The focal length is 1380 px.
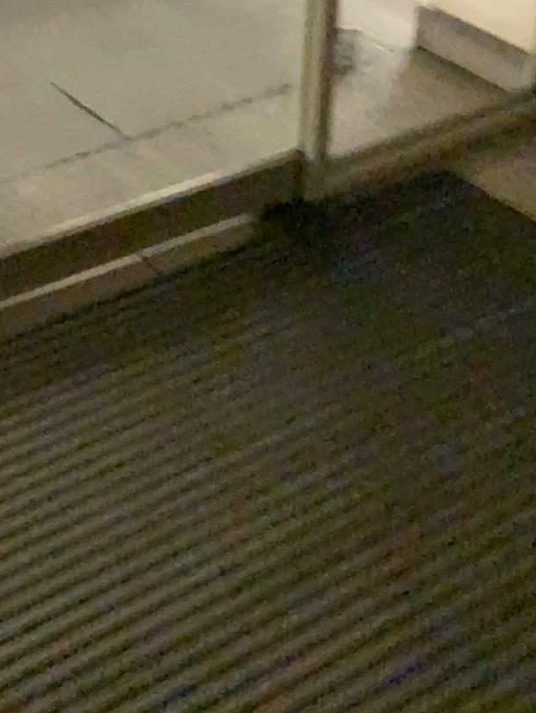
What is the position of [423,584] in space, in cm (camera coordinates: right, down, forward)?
(21, 30, 194)

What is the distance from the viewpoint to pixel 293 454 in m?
2.13

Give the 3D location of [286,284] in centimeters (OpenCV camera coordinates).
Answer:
(3, -13, 246)

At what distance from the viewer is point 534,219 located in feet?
8.77

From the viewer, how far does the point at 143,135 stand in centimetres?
286

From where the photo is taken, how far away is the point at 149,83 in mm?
3053

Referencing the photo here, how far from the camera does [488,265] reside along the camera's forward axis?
2.55m

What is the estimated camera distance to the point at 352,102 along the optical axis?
2.90m

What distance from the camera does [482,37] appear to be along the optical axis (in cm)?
309

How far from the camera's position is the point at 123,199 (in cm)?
265

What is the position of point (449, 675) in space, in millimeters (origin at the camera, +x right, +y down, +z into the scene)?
(223, 393, 1830)

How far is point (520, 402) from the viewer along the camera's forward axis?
225 centimetres
